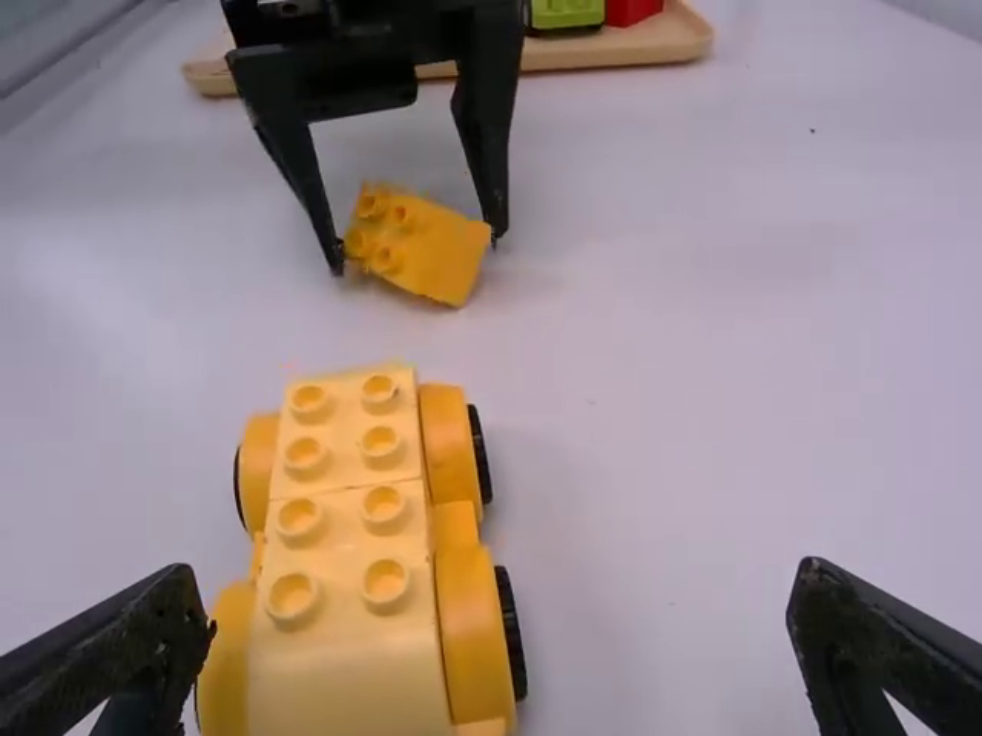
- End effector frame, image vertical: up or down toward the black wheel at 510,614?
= down
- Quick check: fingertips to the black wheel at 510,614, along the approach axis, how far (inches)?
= 0.6
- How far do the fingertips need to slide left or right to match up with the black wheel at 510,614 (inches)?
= 0.1 right
